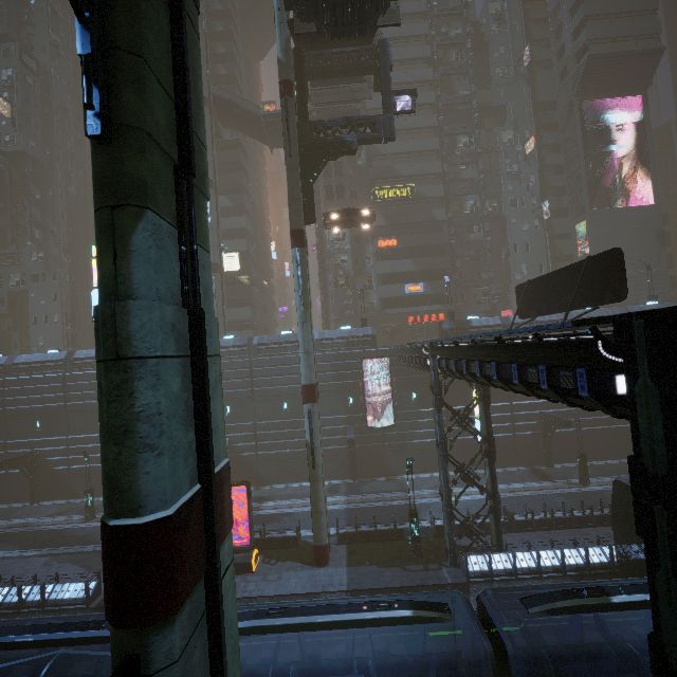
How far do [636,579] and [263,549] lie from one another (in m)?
19.2

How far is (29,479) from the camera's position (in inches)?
1236

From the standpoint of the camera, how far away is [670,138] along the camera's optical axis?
5988 cm

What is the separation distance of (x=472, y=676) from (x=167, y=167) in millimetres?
13889

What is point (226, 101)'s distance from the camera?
37.9 meters

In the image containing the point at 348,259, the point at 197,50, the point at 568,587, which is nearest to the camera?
the point at 197,50

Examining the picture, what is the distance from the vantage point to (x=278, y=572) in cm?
1873

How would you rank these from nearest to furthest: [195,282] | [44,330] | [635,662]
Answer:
[195,282] → [635,662] → [44,330]

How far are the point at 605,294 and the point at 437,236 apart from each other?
30.7 m

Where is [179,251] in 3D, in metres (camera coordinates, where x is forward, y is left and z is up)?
(4.87, 2.29, 1.25)

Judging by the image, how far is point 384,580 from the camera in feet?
57.3

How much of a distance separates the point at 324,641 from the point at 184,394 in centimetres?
1000

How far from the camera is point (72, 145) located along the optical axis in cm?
5384

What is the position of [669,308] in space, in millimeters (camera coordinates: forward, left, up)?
(4113, -4017, 366)

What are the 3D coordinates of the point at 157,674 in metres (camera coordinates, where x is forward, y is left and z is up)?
(3.66, 1.96, -3.63)

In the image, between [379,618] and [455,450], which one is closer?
[379,618]

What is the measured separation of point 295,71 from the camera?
21328 mm

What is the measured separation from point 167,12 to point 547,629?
53.8 ft

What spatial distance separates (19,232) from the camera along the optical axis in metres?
45.3

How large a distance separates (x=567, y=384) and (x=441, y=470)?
12752 millimetres

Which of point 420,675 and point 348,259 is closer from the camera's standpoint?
point 420,675

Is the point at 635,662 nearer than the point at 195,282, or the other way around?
the point at 195,282

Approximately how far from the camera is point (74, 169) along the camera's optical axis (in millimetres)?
53875
